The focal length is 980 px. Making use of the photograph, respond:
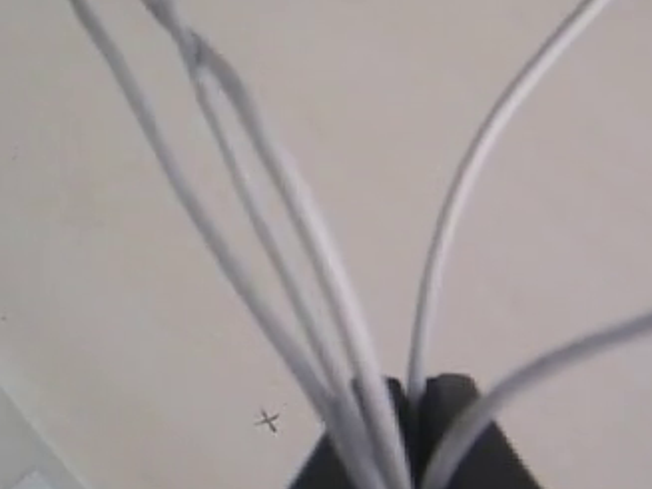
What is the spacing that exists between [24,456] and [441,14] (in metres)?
0.264

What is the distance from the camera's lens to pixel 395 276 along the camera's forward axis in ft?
1.324

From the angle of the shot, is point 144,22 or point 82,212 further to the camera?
point 144,22

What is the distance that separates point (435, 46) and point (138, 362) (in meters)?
0.197

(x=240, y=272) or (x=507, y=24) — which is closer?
(x=240, y=272)

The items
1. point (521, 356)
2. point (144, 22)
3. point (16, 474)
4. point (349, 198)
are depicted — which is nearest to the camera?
point (16, 474)

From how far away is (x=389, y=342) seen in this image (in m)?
0.391

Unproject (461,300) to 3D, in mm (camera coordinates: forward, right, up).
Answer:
(400, 55, -23)

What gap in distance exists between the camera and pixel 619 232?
417mm

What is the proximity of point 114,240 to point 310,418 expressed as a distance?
10.7 centimetres

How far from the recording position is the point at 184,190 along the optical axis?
416mm

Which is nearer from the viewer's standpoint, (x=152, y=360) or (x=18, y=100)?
(x=152, y=360)

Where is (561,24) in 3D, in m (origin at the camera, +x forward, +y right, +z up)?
(0.466, 0.114, 0.107)

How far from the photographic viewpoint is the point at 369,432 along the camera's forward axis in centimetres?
10.1

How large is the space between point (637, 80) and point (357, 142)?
0.139 m

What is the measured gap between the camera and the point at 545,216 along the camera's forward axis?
0.419m

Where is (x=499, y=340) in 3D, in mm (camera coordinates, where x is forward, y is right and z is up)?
(393, 70, -38)

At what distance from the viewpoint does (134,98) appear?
0.432 m

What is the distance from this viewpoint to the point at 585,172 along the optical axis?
16.90 inches

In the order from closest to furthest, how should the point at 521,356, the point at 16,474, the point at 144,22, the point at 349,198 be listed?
the point at 16,474 → the point at 521,356 → the point at 349,198 → the point at 144,22

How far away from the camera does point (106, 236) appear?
40.6 cm

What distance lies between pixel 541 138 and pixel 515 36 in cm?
5.8

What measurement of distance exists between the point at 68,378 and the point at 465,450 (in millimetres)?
304
